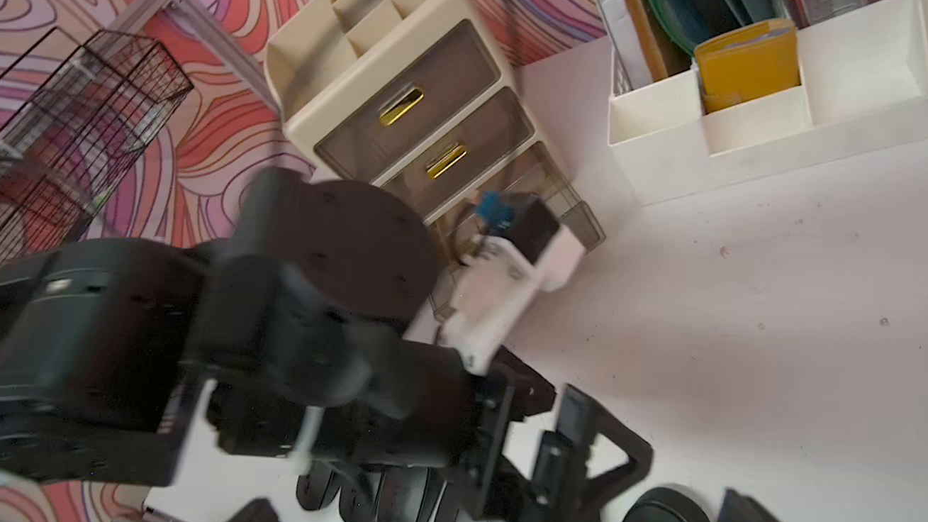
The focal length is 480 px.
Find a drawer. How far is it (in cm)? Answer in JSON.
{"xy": [454, 71], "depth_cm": 46.4}
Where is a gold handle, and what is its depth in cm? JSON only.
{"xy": [411, 98], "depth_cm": 47.0}
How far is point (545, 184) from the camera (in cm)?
53.2
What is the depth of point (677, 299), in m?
0.440
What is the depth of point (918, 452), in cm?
30.3
